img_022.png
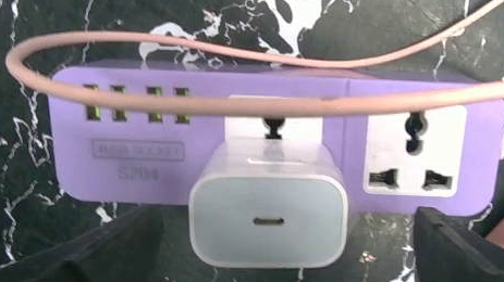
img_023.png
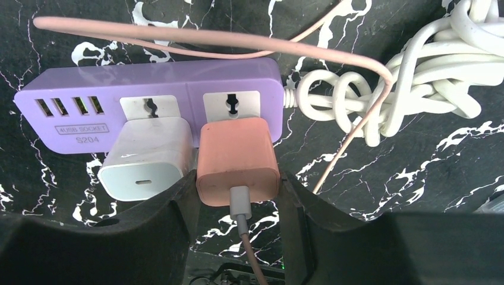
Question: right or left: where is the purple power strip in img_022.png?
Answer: Left.

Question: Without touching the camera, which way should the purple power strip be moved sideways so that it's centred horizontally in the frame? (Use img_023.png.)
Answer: Right.

